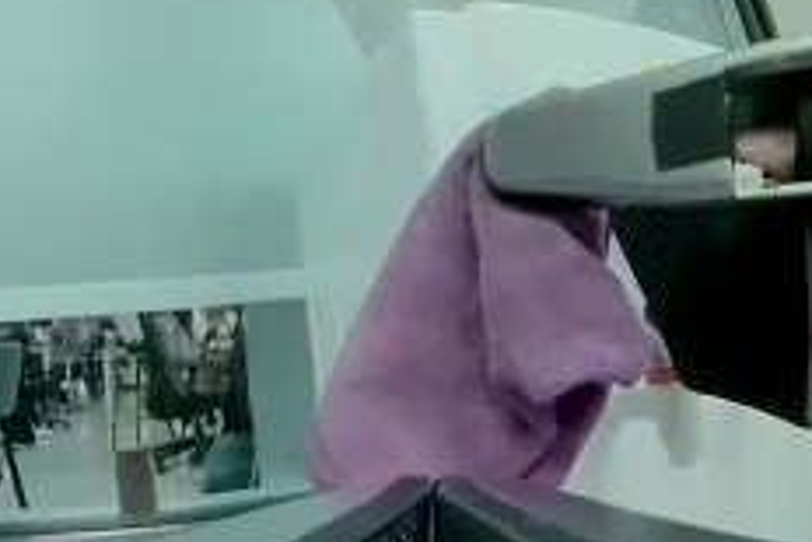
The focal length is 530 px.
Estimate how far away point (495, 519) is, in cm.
8.4
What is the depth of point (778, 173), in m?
0.102
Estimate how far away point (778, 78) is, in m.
0.097
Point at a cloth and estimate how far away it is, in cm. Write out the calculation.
Location: (488, 326)
Opposite edges: (366, 298), (597, 422)
Apparent size = √((597 − 366)² + (422 − 298)²) = 262 px
Actual size ≈ 7.9 cm
Depth = focal length × actual size ÷ apparent size = 530 × 7.9 ÷ 262 = 16.0 cm
